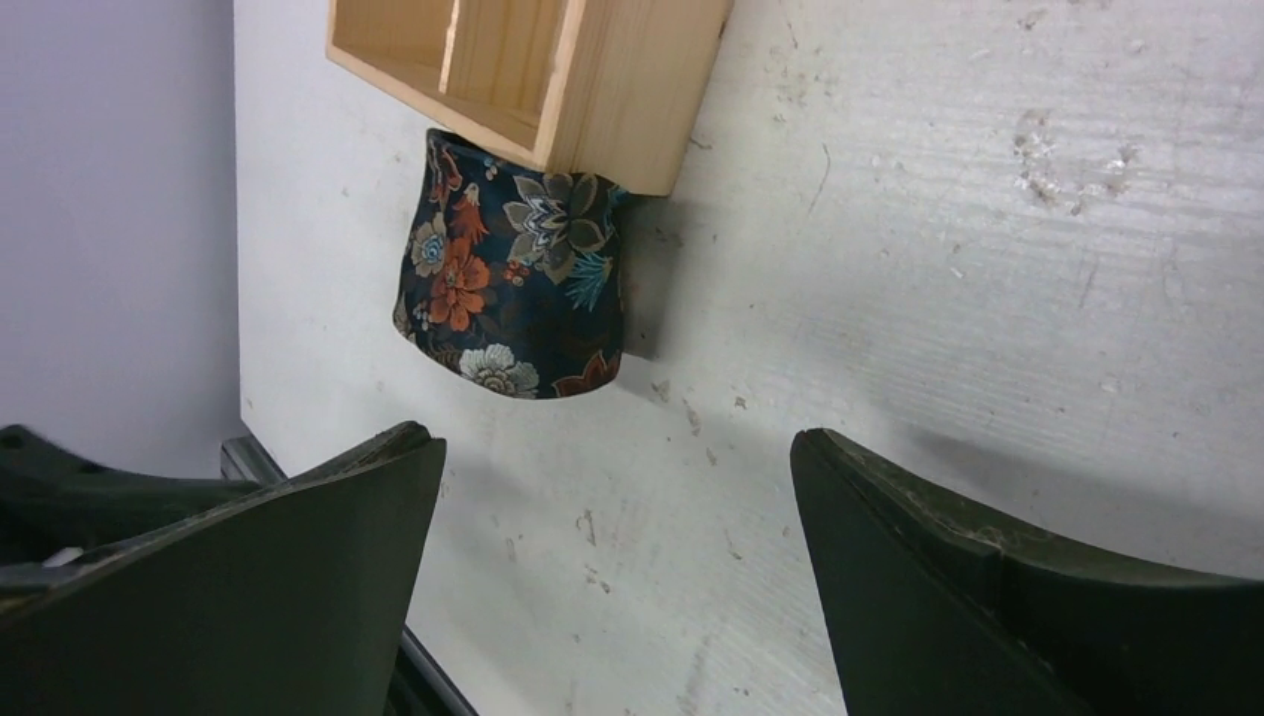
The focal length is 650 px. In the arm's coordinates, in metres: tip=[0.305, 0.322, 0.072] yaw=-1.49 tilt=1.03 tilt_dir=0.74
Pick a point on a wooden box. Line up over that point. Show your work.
Wooden box: pixel (564, 81)
Where the gripper would land: (768, 399)
Offset right in the image ≈ -0.029 m
Offset up in the image ≈ 0.086 m
Image right, in the arm's axes = (cos(yaw), sin(yaw)) = (cos(-1.49), sin(-1.49)) = (0.081, -0.997)
Image up, in the arm's axes = (-sin(yaw), cos(yaw)) = (0.997, 0.081)
Move = offset right × image right + offset up × image up = -0.029 × (0.081, -0.997) + 0.086 × (0.997, 0.081) = (0.083, 0.036) m
New position = tip + move = (0.305, 0.322) + (0.083, 0.036) = (0.388, 0.358) m
Length of the move = √(0.083² + 0.036²) = 0.090 m
Already lined up (within 0.02 m)? 0.090 ≥ 0.02, so no
